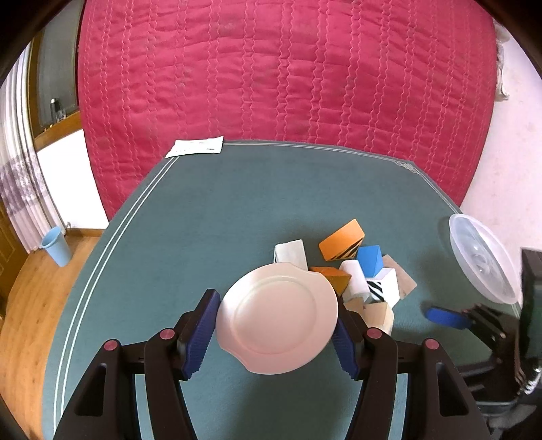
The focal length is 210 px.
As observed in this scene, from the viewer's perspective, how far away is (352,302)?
18.1cm

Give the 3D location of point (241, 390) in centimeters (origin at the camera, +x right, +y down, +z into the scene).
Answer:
(-2.6, 12.8, 13.9)

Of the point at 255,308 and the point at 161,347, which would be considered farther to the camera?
the point at 255,308

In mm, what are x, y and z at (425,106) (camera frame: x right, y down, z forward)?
(530, -454, 468)

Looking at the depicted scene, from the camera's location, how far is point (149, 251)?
9.42 inches

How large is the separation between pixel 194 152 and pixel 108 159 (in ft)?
1.394

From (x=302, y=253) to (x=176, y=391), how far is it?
17.6cm

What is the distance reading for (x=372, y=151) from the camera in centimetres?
60.3

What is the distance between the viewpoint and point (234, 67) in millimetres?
425

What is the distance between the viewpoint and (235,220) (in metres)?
0.292

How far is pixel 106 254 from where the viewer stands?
226 millimetres

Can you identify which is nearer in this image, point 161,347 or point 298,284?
point 161,347

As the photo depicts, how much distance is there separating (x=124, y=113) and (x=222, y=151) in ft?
1.327

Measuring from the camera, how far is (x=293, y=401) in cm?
13.4

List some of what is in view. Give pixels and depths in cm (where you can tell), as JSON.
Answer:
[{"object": "white paper", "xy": [196, 146], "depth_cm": 48.8}, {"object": "white plate", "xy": [277, 318], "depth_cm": 9.9}, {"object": "blue cup", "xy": [57, 245]}, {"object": "red quilt", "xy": [277, 67], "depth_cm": 43.3}, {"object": "clear plastic bowl", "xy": [481, 257]}]

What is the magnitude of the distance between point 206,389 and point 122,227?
265mm

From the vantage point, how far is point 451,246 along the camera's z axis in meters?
0.280

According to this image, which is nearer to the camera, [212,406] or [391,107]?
[212,406]
